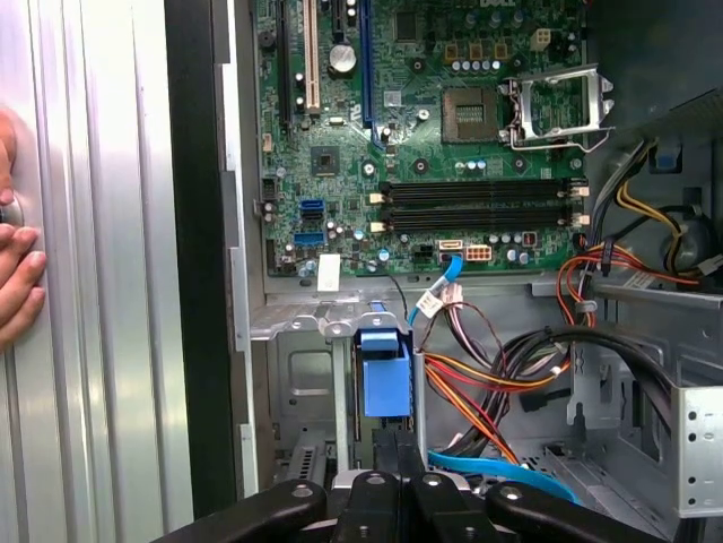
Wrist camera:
Tell me the distance from the viewpoint to the spot at (115,230).
A: 0.355 m
B: 0.234 m
A: 0.355 m
Tell me the distance from the viewpoint to the spot at (534,269).
A: 0.355 m
B: 0.641 m
C: 1.158 m
D: 2.093 m
A: 0.355 m
Tell me the distance from the viewpoint to the spot at (252,332).
A: 0.308 m
B: 0.211 m
B: 0.211 m
